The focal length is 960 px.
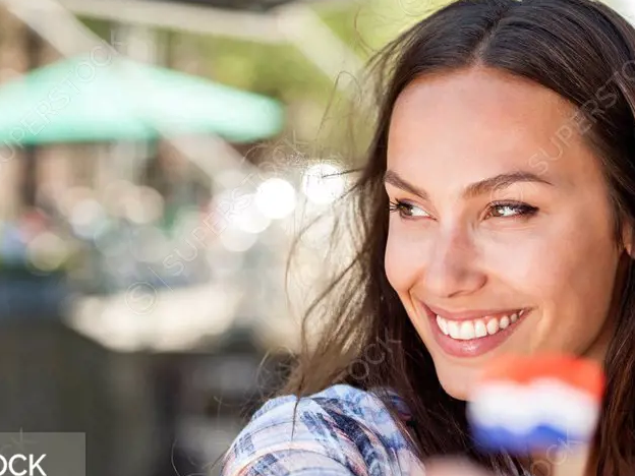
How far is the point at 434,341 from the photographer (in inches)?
52.5

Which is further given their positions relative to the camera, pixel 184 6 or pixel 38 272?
pixel 38 272

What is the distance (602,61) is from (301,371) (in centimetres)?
70

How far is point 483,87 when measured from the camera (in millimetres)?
1320

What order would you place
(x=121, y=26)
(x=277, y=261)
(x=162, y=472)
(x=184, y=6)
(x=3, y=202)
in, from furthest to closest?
1. (x=3, y=202)
2. (x=121, y=26)
3. (x=277, y=261)
4. (x=162, y=472)
5. (x=184, y=6)

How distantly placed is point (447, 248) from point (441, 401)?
0.30 meters

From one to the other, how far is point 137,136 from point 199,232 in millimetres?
1071

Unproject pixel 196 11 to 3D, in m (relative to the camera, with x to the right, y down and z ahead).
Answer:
(-0.40, -0.76, 3.23)

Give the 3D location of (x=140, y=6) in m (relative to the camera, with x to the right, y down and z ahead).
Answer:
(-0.57, -0.75, 3.11)

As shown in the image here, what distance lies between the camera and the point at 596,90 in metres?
1.36

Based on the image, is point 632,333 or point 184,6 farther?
point 184,6

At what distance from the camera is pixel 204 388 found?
4087mm

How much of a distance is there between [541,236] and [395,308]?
36 centimetres

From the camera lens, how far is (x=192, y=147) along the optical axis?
10849 mm

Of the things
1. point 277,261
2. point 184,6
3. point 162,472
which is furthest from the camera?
point 277,261

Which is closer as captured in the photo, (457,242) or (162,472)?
(457,242)

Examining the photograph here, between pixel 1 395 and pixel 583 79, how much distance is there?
3.44m

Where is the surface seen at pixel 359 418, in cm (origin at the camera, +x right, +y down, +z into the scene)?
(6, 24, 127)

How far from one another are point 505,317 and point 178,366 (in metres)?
2.95

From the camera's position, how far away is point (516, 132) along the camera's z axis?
128 cm

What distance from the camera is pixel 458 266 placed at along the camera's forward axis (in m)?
1.26

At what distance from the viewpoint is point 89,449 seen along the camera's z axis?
152 inches

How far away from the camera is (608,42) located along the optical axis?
4.58 ft
